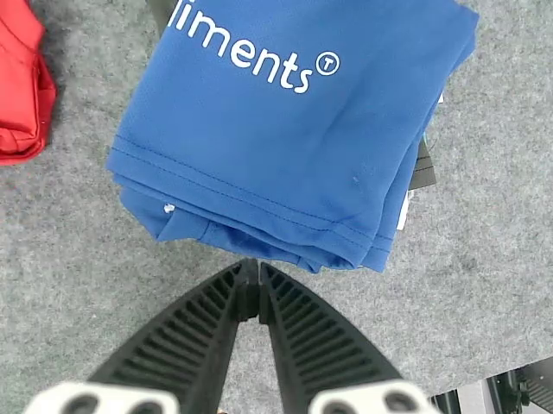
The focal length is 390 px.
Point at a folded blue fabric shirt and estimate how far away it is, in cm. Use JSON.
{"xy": [293, 147], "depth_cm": 20.7}
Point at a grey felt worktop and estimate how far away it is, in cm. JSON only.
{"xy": [510, 223], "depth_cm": 32.6}
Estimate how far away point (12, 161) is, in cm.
24.0
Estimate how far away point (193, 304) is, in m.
0.107
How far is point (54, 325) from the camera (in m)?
0.259
